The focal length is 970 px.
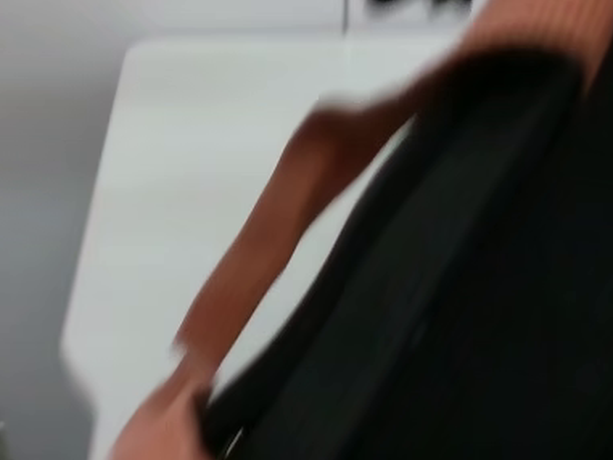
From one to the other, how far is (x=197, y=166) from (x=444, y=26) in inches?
11.80

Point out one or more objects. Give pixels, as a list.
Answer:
- strap (283, 213)

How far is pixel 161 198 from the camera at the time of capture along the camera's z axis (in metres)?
0.627

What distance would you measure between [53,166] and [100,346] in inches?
16.77

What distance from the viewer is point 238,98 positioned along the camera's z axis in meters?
0.744

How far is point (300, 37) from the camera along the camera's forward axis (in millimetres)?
840

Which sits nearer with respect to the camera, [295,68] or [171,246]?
[171,246]

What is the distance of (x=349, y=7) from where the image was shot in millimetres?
831

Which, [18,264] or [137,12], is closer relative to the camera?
[137,12]

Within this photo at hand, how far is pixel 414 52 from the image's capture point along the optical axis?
81.7cm

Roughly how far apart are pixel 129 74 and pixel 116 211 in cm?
20.0

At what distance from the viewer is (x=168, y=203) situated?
0.622m

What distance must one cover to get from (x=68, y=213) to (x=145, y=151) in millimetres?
278

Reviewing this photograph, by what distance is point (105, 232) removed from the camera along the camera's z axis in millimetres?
595

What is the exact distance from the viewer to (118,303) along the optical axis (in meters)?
0.537

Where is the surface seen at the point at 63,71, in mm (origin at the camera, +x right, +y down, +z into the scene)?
(-211, -138, 844)

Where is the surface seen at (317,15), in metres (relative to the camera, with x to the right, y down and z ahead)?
(0.010, -0.184, 0.833)

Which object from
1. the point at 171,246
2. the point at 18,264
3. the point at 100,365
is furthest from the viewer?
the point at 18,264
